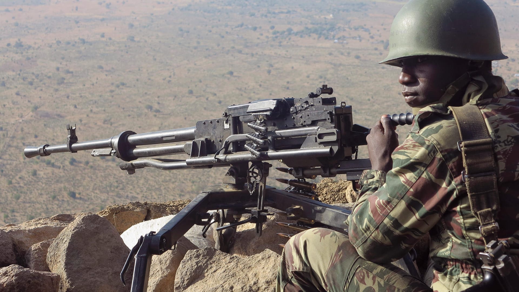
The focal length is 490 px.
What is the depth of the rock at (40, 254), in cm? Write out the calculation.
Endpoints: (46, 240), (45, 271)
Physical span ≈ 31.7 cm
Span in the image = √((46 − 45)² + (271 − 240)²) = 31 px
Depth = focal length × physical span ÷ span in the image = 490 × 31.7 ÷ 31 = 501.1 cm
